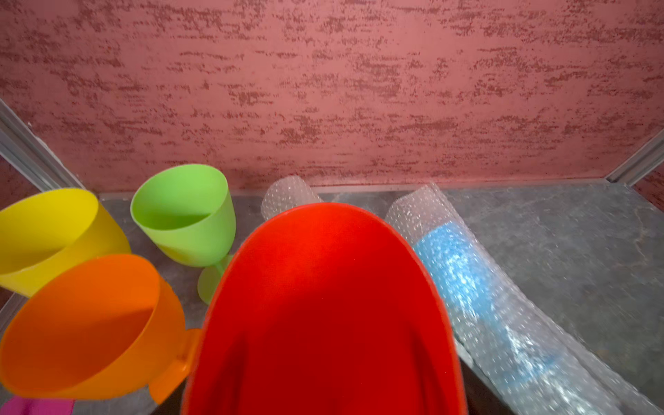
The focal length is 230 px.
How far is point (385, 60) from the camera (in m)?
0.33
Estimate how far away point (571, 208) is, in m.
0.47
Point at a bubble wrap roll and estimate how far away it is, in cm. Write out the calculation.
Position in the image: (289, 193)
Opposite edges: (262, 203), (309, 187)
Apparent size = sqrt((309 - 262)^2 + (203 - 187)^2) = 50 px
True size: about 7.4 cm
Depth = focal length * true size / apparent size = 230 * 7.4 / 50 = 34.0 cm
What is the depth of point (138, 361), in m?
0.16
